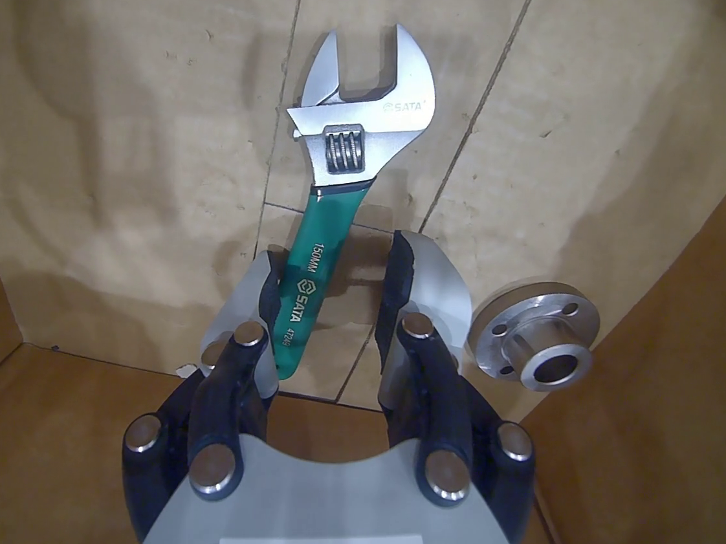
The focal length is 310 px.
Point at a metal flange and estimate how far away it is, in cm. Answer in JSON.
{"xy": [534, 335], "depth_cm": 12.5}
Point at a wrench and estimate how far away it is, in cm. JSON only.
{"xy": [350, 138], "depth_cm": 9.3}
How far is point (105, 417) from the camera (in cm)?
14.1
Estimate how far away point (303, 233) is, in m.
0.11
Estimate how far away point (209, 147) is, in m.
0.10
